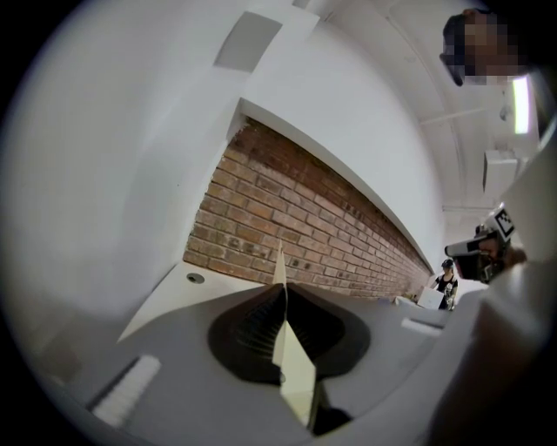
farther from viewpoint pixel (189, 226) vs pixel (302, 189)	pixel (302, 189)
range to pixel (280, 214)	60.8 centimetres
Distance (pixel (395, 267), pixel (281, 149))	164.0 centimetres
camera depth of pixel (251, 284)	56.1 centimetres
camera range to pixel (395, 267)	113.6 centimetres
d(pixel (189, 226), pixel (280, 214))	39.8 centimetres
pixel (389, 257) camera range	103.9 centimetres
